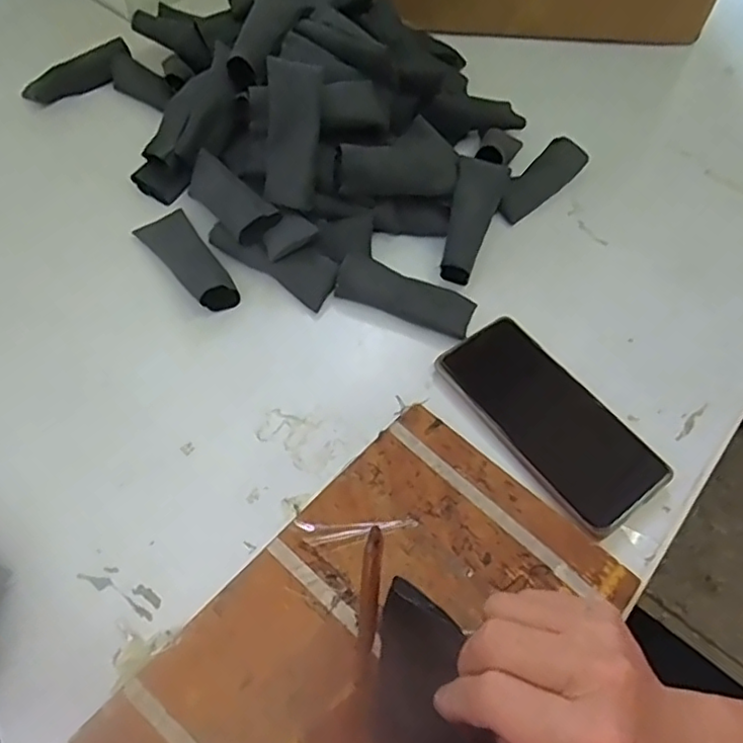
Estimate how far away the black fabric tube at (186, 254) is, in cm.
48.9
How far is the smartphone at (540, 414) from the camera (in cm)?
44.0
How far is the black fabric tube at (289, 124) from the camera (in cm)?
48.4
